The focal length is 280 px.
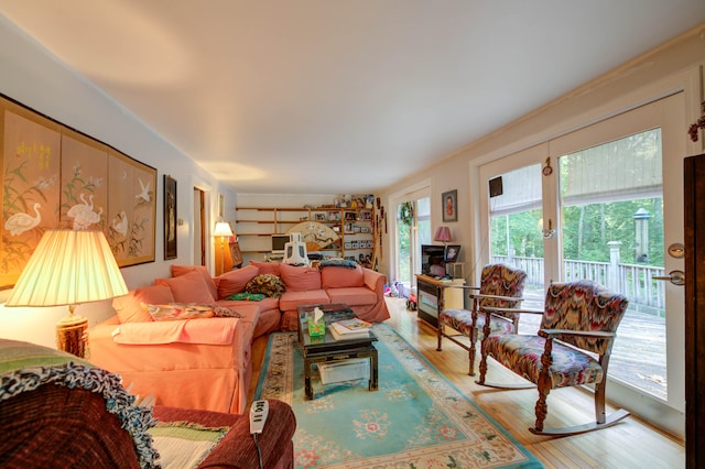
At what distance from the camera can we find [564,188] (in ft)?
7.66

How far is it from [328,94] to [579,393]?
2.87 metres

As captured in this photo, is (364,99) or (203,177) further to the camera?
(203,177)

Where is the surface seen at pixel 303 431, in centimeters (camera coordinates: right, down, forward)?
(-30, 119, 171)

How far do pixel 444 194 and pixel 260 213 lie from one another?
4.40m

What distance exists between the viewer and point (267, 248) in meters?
6.67

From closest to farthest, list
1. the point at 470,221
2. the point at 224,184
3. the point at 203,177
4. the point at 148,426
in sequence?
the point at 148,426 → the point at 470,221 → the point at 203,177 → the point at 224,184

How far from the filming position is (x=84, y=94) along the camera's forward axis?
1.83 metres

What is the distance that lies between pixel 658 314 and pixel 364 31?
2433 mm

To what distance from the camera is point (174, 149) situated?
3.19 m

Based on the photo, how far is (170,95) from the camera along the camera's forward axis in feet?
6.71

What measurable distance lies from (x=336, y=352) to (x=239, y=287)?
1.99 metres

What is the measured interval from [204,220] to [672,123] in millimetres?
4916

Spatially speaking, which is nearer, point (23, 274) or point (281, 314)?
point (23, 274)

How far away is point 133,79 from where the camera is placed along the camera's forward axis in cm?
184

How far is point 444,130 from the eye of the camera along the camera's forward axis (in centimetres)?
284

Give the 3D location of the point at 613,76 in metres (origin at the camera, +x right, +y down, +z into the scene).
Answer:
(1.73, -1.05, 1.88)

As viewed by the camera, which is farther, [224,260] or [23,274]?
[224,260]

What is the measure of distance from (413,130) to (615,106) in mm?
1483

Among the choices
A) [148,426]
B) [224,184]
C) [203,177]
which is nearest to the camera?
[148,426]

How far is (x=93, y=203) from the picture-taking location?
1.86 meters

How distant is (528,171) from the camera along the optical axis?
2693 mm

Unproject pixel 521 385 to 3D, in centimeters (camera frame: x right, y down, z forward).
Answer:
(128, 115, 215)
